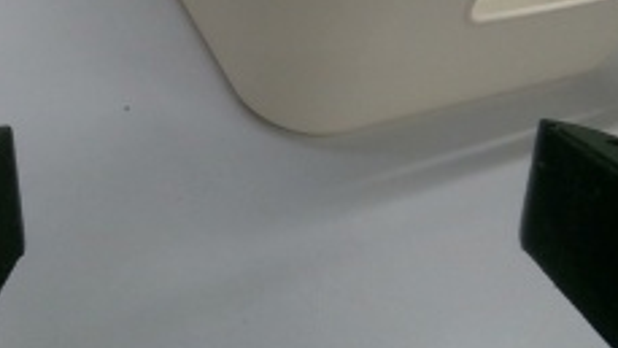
Q: Check if the spot at (x=93, y=71) is closer to camera than the bin at (x=395, y=20). Yes or no?
A: no
Q: Estimate the camera's range to the spot at (x=422, y=12). Give it in m.
A: About 0.176 meters from the camera.
Q: Estimate how far from the lens the spot at (x=90, y=136) is. Give it in m.
A: Approximately 0.195 meters.
Q: How far would I have to move to get from the bin at (x=395, y=20) to the spot at (x=338, y=198) in a straight line (m)?
A: I get 0.062 meters.
Q: I'd like to know the distance between the spot at (x=90, y=136) and the spot at (x=411, y=190). Give it in m.
A: That's roughly 0.113 meters.
Q: Give me the direct distance from the spot at (x=422, y=12) to the spot at (x=28, y=249). Give it in m.
A: I'd say 0.135 meters.
Q: 0.1 meters — is the spot at (x=411, y=190) closer than that to the camera? Yes or no?
A: no
Q: Identify whichever of the spot at (x=28, y=249) and the spot at (x=452, y=287) lies farther from the camera.
A: The spot at (x=452, y=287), by depth.
